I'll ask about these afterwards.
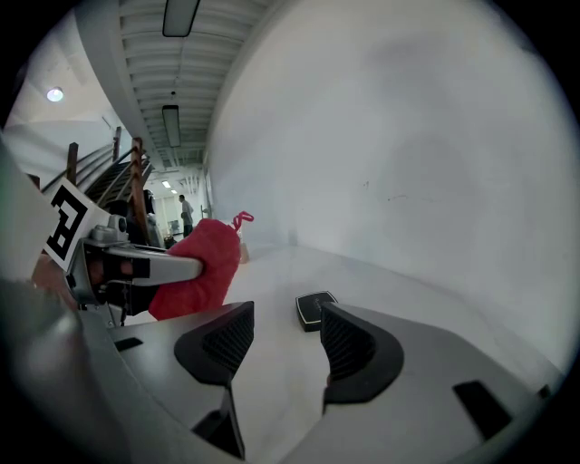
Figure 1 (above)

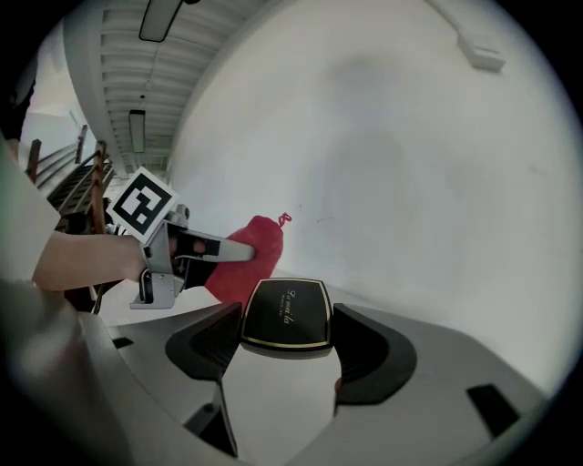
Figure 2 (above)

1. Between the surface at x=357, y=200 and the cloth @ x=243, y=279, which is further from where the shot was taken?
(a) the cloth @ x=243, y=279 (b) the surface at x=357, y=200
(b)
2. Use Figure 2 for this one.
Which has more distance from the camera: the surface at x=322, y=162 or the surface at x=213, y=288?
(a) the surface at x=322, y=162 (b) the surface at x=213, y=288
(a)
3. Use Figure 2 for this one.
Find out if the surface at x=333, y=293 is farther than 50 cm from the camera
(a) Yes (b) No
(b)
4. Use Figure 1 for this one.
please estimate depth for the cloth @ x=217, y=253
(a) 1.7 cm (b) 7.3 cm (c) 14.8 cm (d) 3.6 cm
(c)
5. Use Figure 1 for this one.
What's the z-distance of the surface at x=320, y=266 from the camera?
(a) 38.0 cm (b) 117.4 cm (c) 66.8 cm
(a)
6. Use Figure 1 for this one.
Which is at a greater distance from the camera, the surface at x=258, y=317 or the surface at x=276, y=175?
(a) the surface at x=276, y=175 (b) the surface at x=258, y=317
(a)
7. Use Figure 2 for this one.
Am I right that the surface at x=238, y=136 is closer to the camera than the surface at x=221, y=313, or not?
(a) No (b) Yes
(a)
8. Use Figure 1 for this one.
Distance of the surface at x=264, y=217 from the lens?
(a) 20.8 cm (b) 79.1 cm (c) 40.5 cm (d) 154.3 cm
(b)
